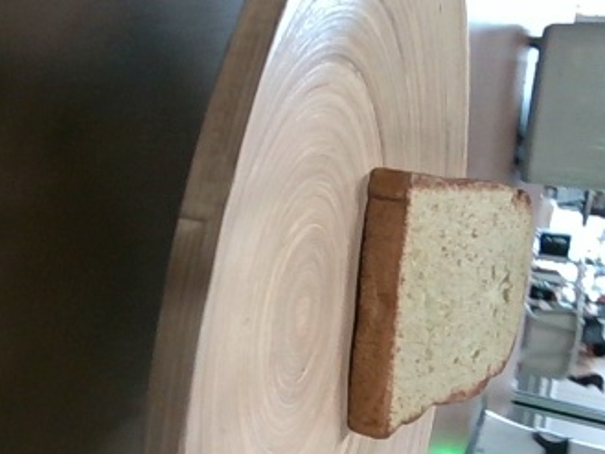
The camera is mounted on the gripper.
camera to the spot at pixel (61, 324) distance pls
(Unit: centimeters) 20.7 centimeters
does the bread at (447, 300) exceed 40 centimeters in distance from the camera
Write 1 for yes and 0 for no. 0
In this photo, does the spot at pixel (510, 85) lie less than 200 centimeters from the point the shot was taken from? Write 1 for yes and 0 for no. 1
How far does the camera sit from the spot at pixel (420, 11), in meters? 0.274 meters
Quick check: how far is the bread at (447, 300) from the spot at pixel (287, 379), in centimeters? 10.6 centimeters
